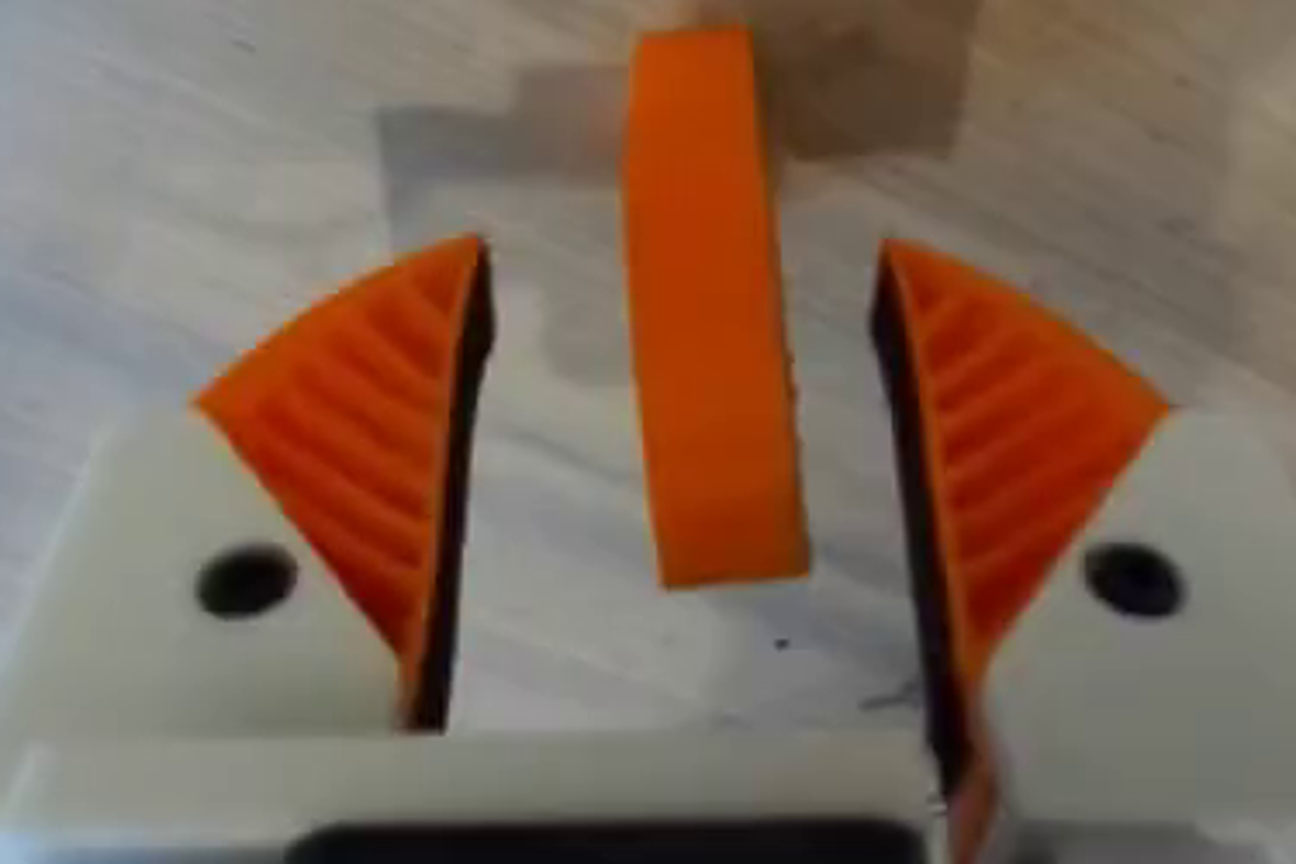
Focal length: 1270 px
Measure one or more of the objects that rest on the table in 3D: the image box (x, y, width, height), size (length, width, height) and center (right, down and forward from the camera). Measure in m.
orange rectangular block: [622, 28, 187, 560], [0.038, 0.019, 0.090], [0.009, -0.027, 0.181] m

